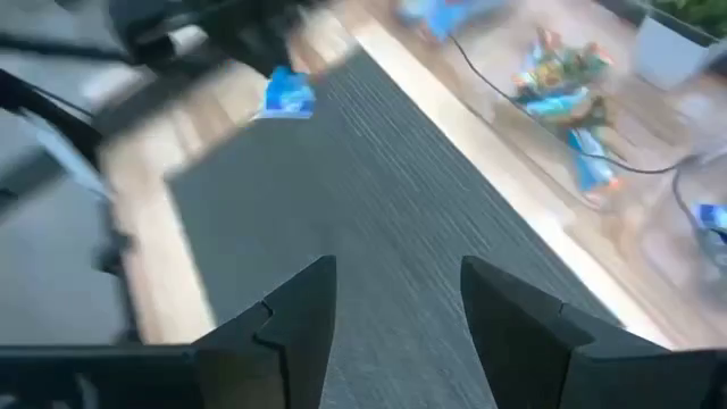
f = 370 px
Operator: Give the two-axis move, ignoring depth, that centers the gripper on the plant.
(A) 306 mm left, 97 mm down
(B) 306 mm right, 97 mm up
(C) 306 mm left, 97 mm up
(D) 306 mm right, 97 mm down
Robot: (B)
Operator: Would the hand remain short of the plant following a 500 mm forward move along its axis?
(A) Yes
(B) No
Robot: (B)
